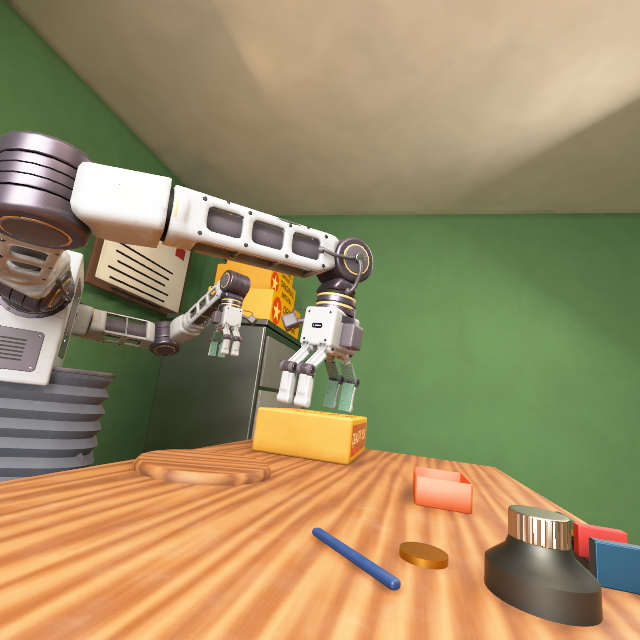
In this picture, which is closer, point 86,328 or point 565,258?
point 86,328

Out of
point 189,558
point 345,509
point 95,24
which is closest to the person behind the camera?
point 189,558

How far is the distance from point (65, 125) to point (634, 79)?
9.796 feet

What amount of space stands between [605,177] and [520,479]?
2146 mm

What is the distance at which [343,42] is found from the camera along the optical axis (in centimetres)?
177.8

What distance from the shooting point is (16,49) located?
5.983 feet

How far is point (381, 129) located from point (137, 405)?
259.3 centimetres

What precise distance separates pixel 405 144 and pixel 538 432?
2199 mm

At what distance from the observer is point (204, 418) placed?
199.9 centimetres

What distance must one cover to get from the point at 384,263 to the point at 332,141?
3.667 feet

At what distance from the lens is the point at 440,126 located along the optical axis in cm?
222.2

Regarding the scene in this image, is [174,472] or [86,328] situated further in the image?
[86,328]

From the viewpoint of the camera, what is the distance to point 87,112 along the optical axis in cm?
223.0

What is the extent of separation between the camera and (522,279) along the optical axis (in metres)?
2.908

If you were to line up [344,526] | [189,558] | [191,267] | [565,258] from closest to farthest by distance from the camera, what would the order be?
[189,558], [344,526], [565,258], [191,267]

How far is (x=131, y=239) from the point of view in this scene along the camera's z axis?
0.458 meters

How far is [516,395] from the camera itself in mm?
2722

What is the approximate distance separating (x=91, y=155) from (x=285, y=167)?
126.4 centimetres

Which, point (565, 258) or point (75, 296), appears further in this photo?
point (565, 258)

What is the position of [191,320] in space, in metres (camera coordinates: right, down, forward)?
(-0.434, 0.002, 1.249)

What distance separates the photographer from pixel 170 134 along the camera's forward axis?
101.33 inches

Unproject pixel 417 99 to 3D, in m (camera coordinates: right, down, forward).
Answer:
(0.541, -1.223, 2.051)

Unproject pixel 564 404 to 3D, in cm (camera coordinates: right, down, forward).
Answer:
(174.7, 60.4, 264.1)
